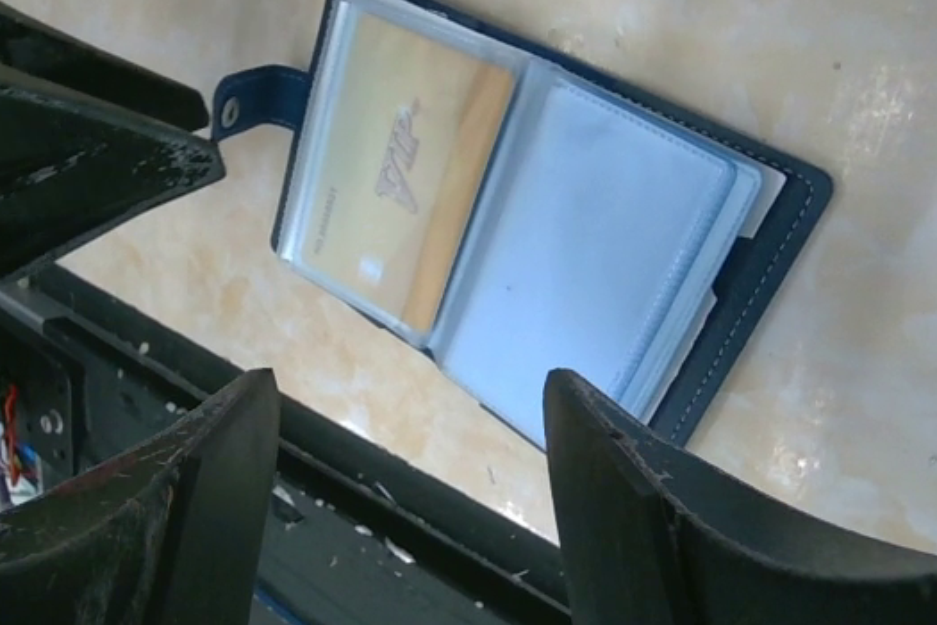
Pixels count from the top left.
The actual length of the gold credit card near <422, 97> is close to 3.3 inches.
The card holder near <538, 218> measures 3.8 inches across.
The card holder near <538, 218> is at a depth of 8.2 inches.
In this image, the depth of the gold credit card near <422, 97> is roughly 8.8 inches.
